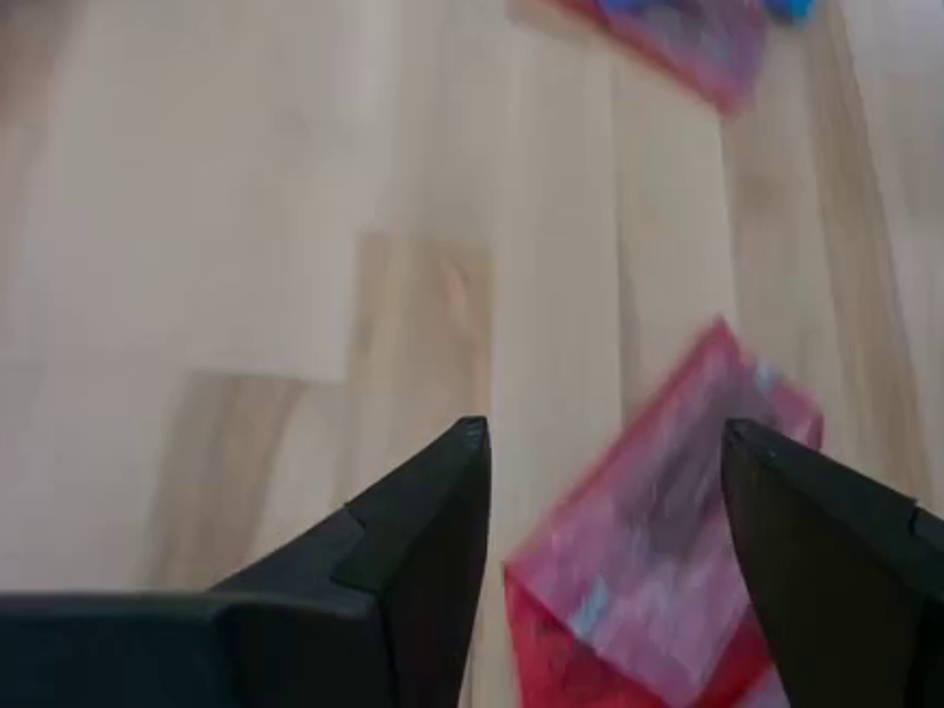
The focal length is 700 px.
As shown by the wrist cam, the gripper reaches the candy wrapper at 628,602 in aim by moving down.
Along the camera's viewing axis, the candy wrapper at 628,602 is 203 mm out.
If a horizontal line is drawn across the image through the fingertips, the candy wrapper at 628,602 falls below it.
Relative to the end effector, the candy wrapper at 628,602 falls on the right.
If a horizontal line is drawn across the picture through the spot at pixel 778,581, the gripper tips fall above it.
